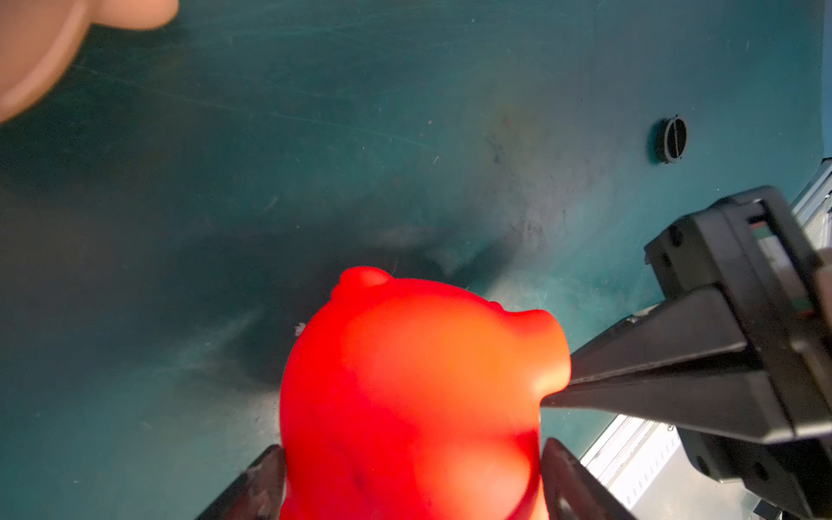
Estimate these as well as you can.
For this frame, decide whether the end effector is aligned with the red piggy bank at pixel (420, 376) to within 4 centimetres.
Yes
